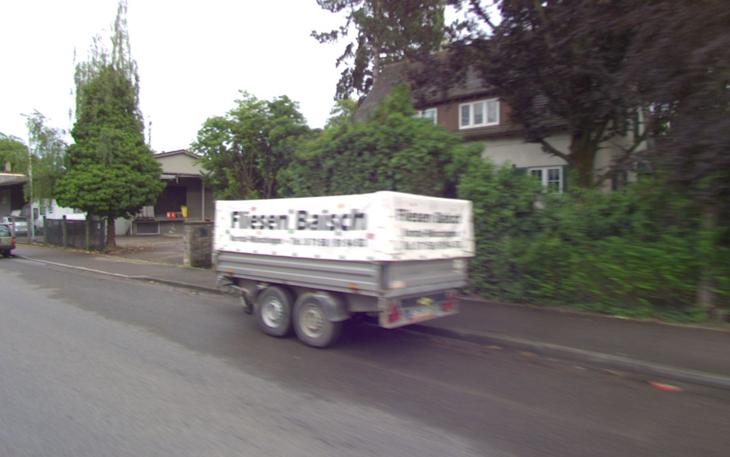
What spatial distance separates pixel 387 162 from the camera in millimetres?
9685

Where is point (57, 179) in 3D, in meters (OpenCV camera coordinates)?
(-12.61, -1.93, 18.96)

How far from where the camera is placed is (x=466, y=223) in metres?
6.11

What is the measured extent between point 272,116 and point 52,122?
1074 cm

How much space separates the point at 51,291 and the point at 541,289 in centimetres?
985

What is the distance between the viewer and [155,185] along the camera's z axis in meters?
20.4

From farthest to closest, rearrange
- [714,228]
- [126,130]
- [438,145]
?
[126,130] > [438,145] > [714,228]

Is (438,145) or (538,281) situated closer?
(538,281)

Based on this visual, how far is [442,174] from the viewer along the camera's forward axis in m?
9.13

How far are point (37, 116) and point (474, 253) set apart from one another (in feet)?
64.6

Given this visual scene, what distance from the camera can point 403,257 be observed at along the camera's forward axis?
4986 mm

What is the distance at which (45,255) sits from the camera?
65.7 feet

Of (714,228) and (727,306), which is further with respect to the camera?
(714,228)

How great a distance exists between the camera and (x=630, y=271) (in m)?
7.02

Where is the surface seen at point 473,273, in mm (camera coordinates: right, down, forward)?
(1381, 551, 6156)

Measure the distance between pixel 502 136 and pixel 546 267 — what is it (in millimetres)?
10992

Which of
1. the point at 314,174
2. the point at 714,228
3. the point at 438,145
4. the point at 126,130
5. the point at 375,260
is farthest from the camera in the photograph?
the point at 126,130

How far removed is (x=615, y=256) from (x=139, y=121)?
19.7 meters

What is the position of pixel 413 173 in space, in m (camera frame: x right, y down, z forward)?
(0.94, -1.03, 9.25)

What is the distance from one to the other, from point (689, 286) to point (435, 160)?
14.3 feet

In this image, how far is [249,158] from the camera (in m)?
15.8

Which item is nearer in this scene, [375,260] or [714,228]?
[375,260]

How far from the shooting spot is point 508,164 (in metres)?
8.35
